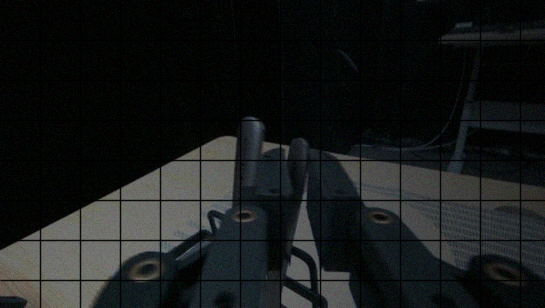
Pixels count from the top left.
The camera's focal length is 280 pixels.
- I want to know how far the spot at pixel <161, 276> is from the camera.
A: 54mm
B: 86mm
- A
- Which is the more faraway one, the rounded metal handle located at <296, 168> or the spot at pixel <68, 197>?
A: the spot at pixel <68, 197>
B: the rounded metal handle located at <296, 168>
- A
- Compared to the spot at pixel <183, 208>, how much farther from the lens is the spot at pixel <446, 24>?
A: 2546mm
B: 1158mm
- B
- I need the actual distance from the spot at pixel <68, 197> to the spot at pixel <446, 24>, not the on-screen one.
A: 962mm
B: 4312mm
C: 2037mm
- C
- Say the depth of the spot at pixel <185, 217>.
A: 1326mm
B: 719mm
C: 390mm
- C
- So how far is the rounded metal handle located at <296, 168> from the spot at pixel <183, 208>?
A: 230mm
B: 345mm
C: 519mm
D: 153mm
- B
